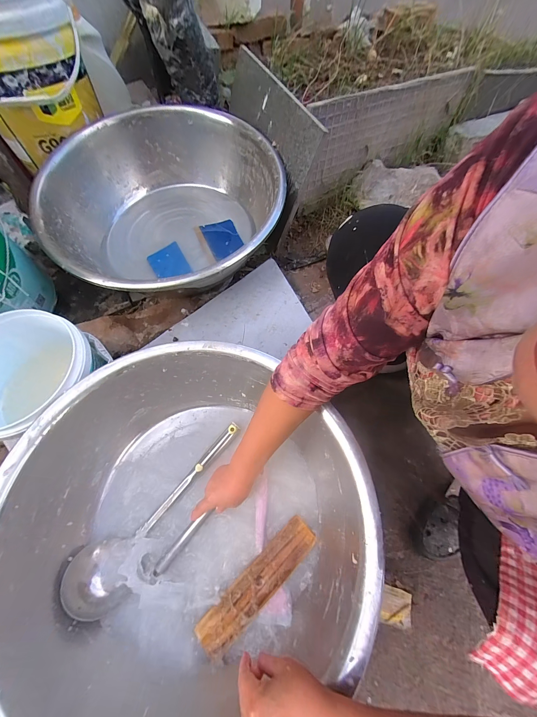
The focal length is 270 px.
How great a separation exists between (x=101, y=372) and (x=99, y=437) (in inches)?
5.71

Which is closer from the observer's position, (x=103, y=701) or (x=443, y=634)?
(x=103, y=701)

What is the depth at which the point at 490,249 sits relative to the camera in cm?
15.1

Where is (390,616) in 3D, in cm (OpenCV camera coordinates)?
(21.2, 44.8, 46.5)

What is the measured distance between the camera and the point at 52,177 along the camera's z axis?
0.679 m

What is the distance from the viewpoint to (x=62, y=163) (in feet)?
2.300

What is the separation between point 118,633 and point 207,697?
0.559ft

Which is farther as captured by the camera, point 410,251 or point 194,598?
point 194,598

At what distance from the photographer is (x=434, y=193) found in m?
0.182

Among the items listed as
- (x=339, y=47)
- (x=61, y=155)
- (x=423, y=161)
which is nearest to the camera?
(x=61, y=155)

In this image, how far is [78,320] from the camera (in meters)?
0.726

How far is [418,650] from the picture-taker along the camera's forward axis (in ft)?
1.476

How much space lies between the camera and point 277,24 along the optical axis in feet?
3.560

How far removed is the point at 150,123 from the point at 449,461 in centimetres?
111.4

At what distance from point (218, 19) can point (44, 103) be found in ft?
3.120

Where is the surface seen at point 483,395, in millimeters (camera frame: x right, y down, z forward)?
(180, 31, 224)

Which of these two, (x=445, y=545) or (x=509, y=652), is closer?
(x=509, y=652)

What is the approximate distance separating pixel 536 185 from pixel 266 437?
0.351m

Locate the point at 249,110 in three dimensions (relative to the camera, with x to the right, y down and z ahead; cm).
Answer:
(-5.6, -72.5, 78.2)

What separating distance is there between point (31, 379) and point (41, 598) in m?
0.406

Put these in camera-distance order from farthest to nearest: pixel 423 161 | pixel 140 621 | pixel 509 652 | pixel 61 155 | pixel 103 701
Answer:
pixel 423 161 → pixel 61 155 → pixel 140 621 → pixel 103 701 → pixel 509 652

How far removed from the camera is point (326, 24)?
1075 millimetres

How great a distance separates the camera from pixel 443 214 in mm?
172
